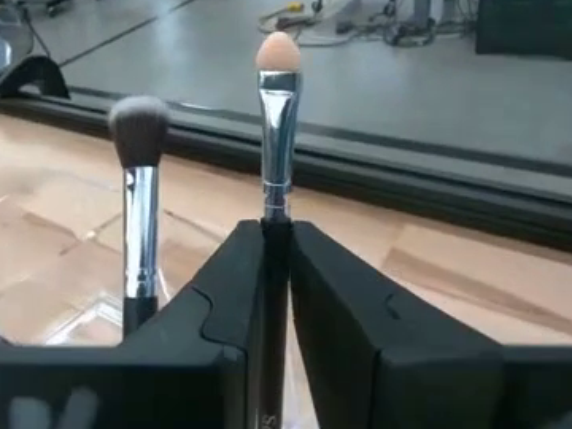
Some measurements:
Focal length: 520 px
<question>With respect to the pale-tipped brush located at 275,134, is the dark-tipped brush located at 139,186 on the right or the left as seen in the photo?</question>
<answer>left</answer>
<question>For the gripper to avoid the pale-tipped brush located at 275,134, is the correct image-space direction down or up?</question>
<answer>down</answer>
